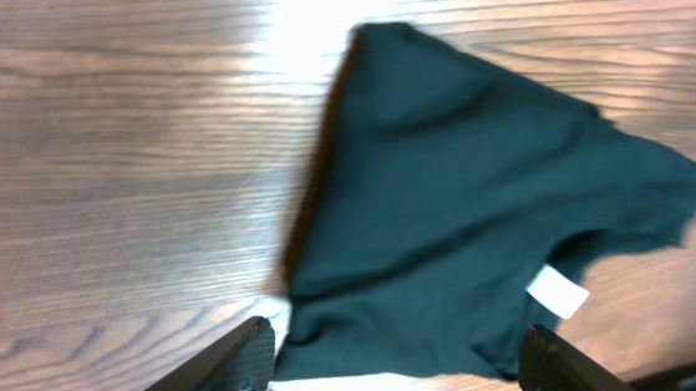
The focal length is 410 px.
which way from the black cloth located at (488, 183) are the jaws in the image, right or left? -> left
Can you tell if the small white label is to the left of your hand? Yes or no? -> no
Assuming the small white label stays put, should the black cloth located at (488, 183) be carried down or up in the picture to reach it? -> down
